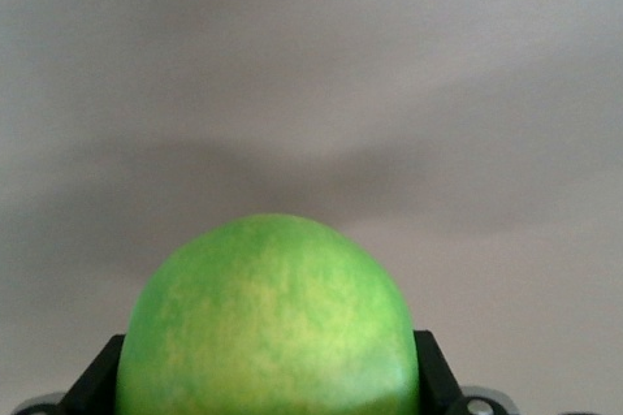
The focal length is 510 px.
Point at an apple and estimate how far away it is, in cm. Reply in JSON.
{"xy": [269, 349], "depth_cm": 10.6}
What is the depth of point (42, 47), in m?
0.200
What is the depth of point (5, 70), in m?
0.204
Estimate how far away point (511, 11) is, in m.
0.197
